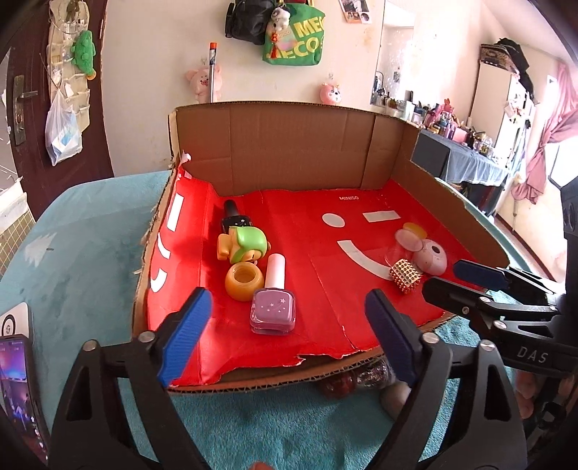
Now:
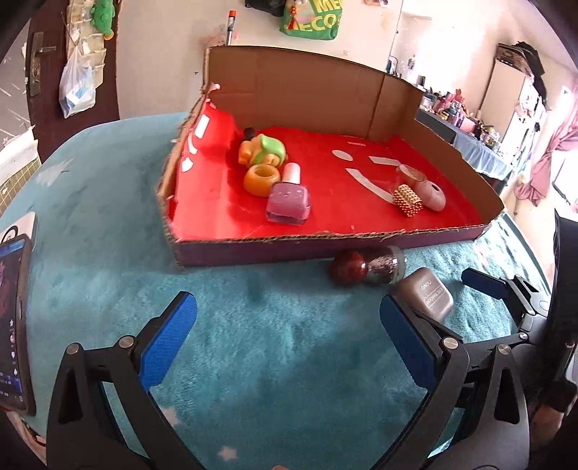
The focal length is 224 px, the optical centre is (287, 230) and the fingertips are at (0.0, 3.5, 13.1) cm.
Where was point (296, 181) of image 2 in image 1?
[280, 283]
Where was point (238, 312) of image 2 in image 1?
[231, 430]
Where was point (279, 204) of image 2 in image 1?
[263, 319]
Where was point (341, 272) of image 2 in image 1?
[328, 390]
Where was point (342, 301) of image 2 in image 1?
[330, 412]
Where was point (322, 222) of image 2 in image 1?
[310, 327]
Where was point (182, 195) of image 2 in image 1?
[156, 325]
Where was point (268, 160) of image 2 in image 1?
[248, 256]
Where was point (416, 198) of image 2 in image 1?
[414, 276]
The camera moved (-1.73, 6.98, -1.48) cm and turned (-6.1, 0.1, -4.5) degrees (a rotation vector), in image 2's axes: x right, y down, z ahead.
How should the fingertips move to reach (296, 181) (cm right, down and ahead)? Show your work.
Match in image 1: (280, 283)
Lens distortion: small
Corrected for the turn = (280, 283) rotated by (6.1, -0.1, 4.5) degrees = (277, 258)
Parallax in y = 258 - 181 = 77 px
Pixels from centre = 258 - 230 = 28 px
Depth = (focal length × move down - pixels from centre × move ahead) / parallax = (224 × 6.98 - 28 × (-1.48)) / 77 = (1563.52 - (-41.44)) / 77 = 1604.96 / 77 = 20.8 cm
Right of the camera ≈ 0.9 cm
Down from the camera ≈ -4.7 cm
Offset = (right, down, depth) - fingertips = (0.9, -4.7, 20.8) - (0.0, 3.5, 13.1) = (0.9, -8.2, 7.7) cm
If I closed now, would that point be between the fingertips? no
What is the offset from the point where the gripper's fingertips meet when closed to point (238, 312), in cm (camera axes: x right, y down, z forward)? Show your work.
Match in image 1: (231, 430)
Lens distortion: too large to triangulate
Estimated depth ≈ 13.0 cm
Right of the camera ≈ -3.0 cm
Down from the camera ≈ 5.0 cm
Offset = (right, down, depth) - fingertips = (-3.0, 5.0, 13.0) - (0.0, 3.5, 13.1) = (-3.0, 1.5, -0.1) cm
If I closed now, would that point be between the fingertips? maybe
